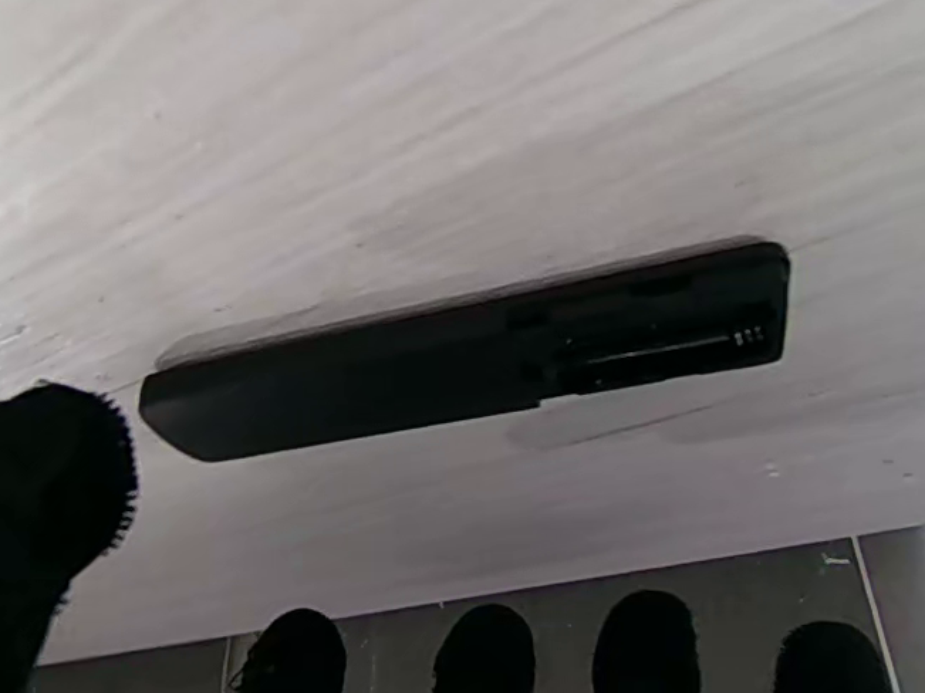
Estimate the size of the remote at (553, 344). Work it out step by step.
Actual size ≈ 14.6 cm
Opposite edges: (154, 429), (785, 295)
Apparent size = √((785 − 154)² + (429 − 295)²) = 645 px
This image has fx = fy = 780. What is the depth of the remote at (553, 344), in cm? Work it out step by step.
Distance from the camera = focal length × actual size / apparent size = 780 × 14.6 / 645 = 17.7 cm
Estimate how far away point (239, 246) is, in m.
0.148
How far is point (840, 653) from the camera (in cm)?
12.6
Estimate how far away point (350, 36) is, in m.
0.109
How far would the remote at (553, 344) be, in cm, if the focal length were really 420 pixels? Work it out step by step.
Distance from the camera = focal length × actual size / apparent size = 420 × 14.6 / 645 = 9.5 cm
